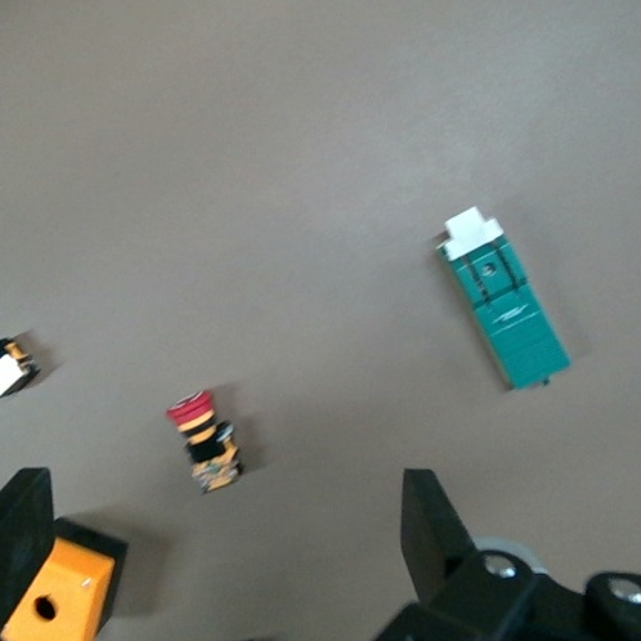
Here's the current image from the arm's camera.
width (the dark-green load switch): 4.3 cm.
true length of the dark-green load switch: 13.7 cm.
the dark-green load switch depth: 41.5 cm.
